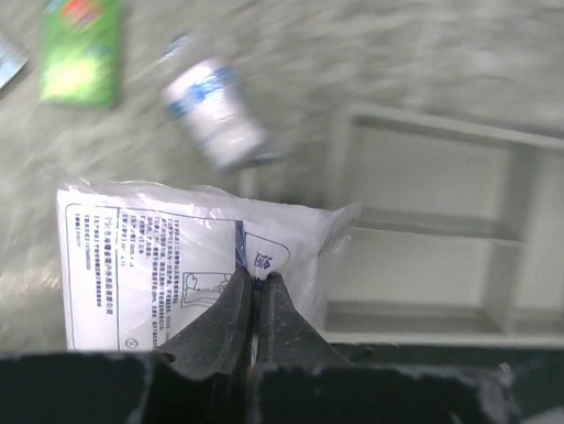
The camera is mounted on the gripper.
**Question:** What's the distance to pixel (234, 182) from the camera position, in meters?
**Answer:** Estimated at 0.270 meters.

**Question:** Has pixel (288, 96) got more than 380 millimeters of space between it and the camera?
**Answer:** No.

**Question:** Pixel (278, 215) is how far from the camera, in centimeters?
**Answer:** Around 14.5 centimeters.

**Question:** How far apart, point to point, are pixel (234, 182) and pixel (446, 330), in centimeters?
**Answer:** ~17.6 centimeters

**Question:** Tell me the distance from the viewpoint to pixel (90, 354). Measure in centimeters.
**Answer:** That's 3.4 centimeters.

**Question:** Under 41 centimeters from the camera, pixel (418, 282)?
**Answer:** Yes.

